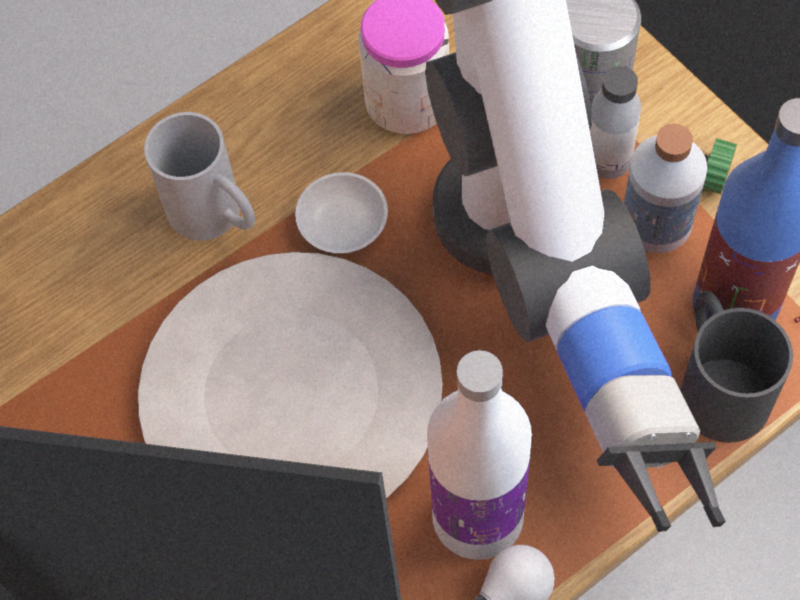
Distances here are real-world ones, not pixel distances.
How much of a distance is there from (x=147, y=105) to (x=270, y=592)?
142.4cm

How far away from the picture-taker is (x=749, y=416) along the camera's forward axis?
1.265 m

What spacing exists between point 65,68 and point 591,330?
1.410 meters

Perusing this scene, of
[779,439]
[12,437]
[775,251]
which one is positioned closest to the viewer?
[12,437]

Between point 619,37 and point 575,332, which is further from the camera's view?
point 619,37

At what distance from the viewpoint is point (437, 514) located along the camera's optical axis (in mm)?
1234

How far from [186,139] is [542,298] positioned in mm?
372

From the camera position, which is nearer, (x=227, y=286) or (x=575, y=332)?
(x=575, y=332)

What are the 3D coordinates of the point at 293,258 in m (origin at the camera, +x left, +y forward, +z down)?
(0.096, 1.396, -0.037)

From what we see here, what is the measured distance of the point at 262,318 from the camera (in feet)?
4.532

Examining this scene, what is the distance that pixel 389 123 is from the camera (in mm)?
1449

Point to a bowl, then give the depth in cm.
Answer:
[341,212], 142.6 cm

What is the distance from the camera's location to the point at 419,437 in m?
1.316

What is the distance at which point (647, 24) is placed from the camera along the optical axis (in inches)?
75.13

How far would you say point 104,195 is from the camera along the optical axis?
1450 mm

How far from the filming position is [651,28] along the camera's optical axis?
6.253 ft

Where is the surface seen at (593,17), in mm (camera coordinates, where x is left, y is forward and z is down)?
(-172, 1381, -251)

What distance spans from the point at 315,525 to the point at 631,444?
1.124 ft
